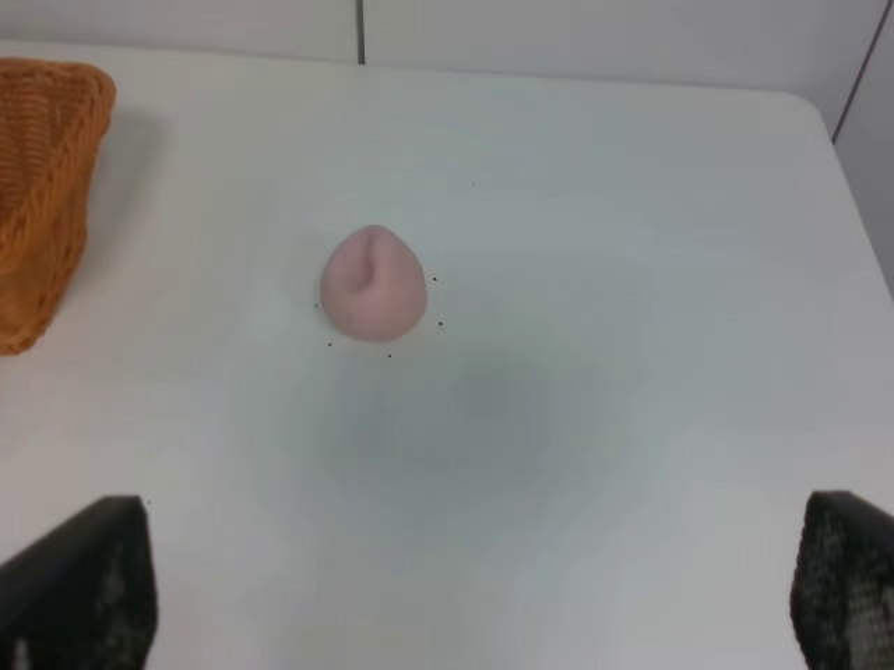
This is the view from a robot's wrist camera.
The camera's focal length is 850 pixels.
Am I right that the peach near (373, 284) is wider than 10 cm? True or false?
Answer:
false
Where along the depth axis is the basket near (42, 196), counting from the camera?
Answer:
443 mm
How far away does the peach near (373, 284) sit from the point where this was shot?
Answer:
480 mm
